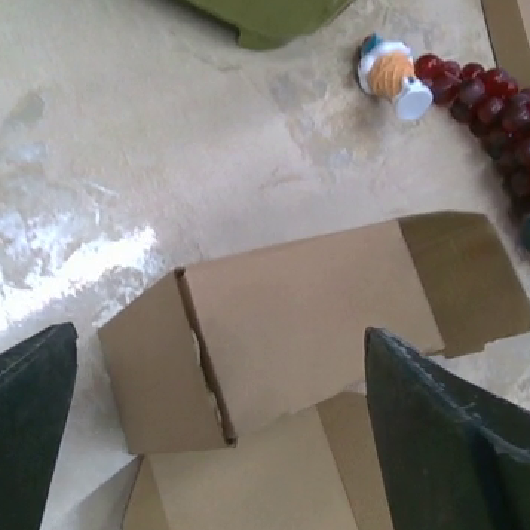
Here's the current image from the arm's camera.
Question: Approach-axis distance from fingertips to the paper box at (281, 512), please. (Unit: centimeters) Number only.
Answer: 1.1

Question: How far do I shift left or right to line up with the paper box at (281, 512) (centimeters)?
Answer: right by 2.4

